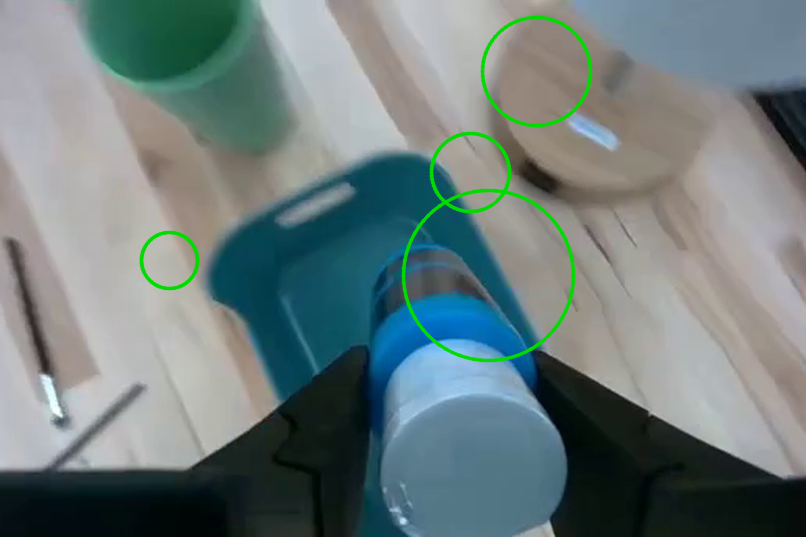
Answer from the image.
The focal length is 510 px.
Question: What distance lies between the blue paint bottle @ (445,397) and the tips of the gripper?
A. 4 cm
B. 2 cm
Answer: A. 4 cm

